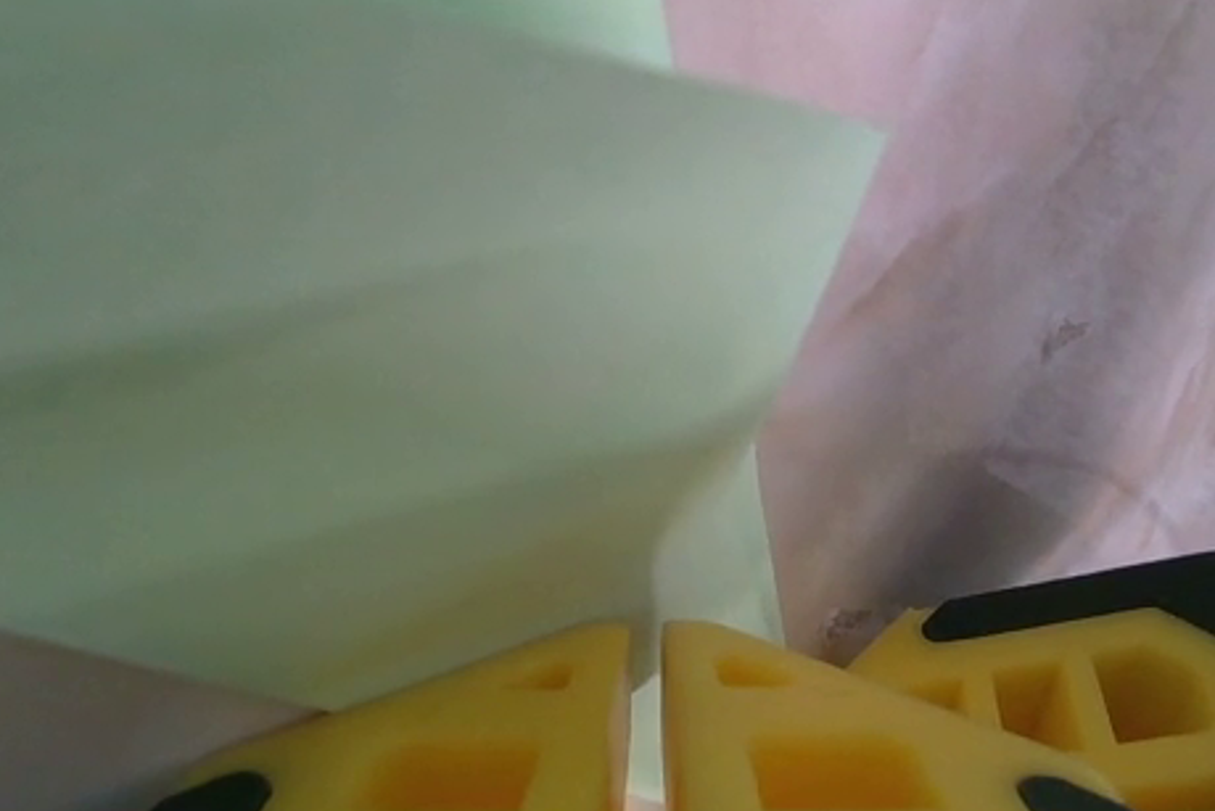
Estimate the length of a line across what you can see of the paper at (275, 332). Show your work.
Real span ≈ 4.2 cm
Edges: (200, 676), (349, 0)
Apparent span = √((349 - 200)² + (676 - 0)²) = 692 px
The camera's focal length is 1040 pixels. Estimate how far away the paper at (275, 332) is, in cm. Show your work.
Depth = focal length · real span / apparent span = 1040 · 4.2 / 692 = 6.3 cm
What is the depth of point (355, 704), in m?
0.073
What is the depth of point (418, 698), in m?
0.075
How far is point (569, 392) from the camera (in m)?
0.078
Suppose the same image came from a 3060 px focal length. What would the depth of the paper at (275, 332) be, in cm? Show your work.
Depth = focal length · real span / apparent span = 3060 · 4.2 / 692 = 18.6 cm
